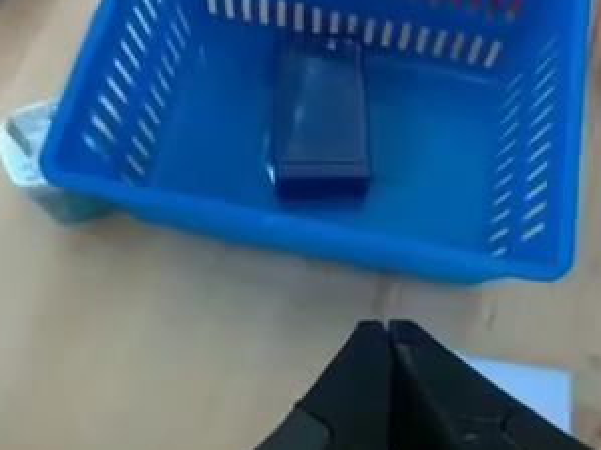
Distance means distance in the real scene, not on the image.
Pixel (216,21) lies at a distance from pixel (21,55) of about 8 centimeters.
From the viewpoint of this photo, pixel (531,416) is 7 centimeters away.
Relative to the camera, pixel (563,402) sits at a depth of 21 centimeters.
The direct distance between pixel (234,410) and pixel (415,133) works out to 12 centimeters.
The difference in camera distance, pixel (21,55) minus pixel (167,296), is 3 centimeters.
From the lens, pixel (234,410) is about 22 centimeters away.
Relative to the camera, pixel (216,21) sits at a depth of 26 centimeters.
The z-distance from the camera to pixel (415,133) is 25 centimeters.
